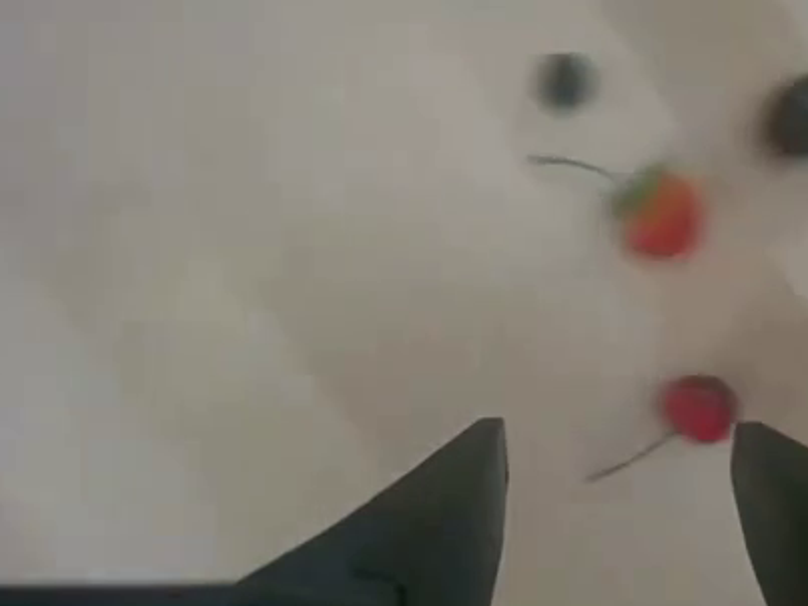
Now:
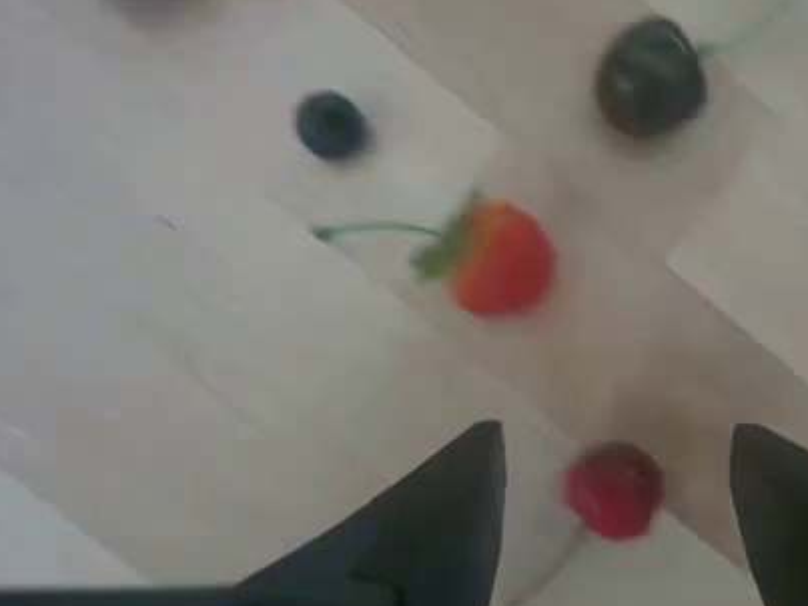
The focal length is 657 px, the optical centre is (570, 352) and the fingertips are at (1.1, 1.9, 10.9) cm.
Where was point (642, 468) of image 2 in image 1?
[724, 396]
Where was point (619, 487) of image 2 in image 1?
[704, 406]
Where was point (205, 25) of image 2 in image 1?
out of view
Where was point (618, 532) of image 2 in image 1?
[698, 437]
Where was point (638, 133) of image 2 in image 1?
[782, 151]
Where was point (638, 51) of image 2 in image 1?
[805, 94]
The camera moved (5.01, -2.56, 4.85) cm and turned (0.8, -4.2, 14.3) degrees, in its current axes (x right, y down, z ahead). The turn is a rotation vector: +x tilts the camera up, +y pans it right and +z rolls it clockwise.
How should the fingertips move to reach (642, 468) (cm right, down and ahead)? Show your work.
In image 1: (724, 396)
Lens distortion: small
With the camera's turn undone = (724, 396) rotated by (-0.8, 4.2, -14.3) degrees = (783, 360)
Shift in x = 783 − 642 = 141 px
Pixels from centre = 783 − 570 = 213 px
Depth = (focal length × move right − pixels from centre × move ahead) / shift = (657 × 5.01 − 213 × 4.85) / 141 = (3291.57 − 1033.05) / 141 = 2258.52 / 141 = 16.0 cm
Right of the camera = (x − centre x) × depth / focal length = (642 − 570) × 16.0 / 657 = 1.8 cm
Down from the camera = (y − centre y) × depth / focal length = (468 − 352) × 16.0 / 657 = 2.8 cm
Offset = (right, down, depth) − fingertips = (1.8, 2.8, 16.0) − (1.1, 1.9, 10.9) = (0.7, 0.9, 5.1) cm
If I closed now, would that point be between the fingertips? no
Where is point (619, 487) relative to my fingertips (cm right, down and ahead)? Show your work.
In image 1: (704, 406)
Lens distortion: small
With the camera's turn undone = (704, 406) rotated by (-0.8, 4.2, -14.3) degrees = (765, 375)
Shift in x = 765 − 619 = 146 px
Pixels from centre = 765 − 570 = 195 px
Depth = (focal length × move right − pixels from centre × move ahead) / shift = (657 × 5.01 − 195 × 4.85) / 146 = (3291.57 − 945.75) / 146 = 2345.82 / 146 = 16.1 cm
Right of the camera = (x − centre x) × depth / focal length = (619 − 570) × 16.1 / 657 = 1.2 cm
Down from the camera = (y − centre y) × depth / focal length = (487 − 352) × 16.1 / 657 = 3.3 cm
Offset = (right, down, depth) − fingertips = (1.2, 3.3, 16.1) − (1.1, 1.9, 10.9) = (0.1, 1.4, 5.2) cm
If I closed now, would that point be between the fingertips? no
